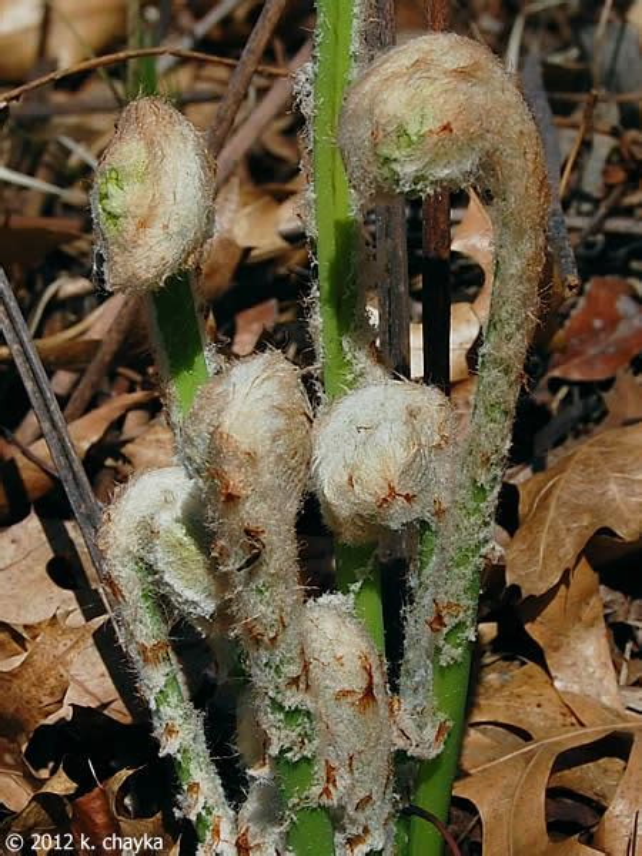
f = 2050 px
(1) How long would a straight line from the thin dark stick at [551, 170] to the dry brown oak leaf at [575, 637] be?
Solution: 0.122m
